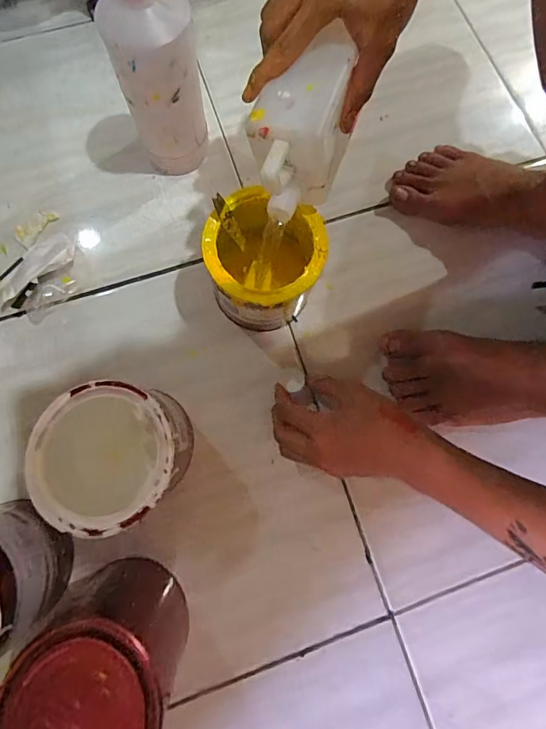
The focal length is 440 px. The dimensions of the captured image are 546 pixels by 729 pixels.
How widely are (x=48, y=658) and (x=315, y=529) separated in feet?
0.808

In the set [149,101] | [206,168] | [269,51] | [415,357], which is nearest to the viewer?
[269,51]

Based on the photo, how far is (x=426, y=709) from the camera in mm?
484

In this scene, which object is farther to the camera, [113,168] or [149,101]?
[113,168]

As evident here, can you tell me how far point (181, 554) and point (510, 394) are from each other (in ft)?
1.170

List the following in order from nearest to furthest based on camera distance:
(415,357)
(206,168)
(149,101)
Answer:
(149,101), (415,357), (206,168)

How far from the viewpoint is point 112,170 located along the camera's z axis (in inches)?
20.02

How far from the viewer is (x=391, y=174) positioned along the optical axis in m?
0.529

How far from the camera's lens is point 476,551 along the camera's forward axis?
494 mm

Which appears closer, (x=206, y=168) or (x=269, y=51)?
(x=269, y=51)

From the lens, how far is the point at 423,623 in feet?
1.600

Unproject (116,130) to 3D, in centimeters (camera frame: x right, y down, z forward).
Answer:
(-20.5, -30.9, 51.0)

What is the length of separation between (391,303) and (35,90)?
1.752 feet

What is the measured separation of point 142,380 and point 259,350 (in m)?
0.133

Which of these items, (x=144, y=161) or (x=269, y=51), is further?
(x=144, y=161)

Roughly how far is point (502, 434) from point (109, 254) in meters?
0.477

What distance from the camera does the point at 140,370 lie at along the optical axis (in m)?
0.491

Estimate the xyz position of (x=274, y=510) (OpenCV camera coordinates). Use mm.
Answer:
(-1, 133, 492)

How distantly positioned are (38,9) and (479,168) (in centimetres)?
64.9

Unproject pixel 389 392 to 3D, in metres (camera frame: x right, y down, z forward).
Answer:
(0.119, 0.017, 0.483)

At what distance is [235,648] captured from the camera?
0.481 metres

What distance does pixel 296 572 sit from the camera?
489 mm

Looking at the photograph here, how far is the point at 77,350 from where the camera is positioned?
49.3cm
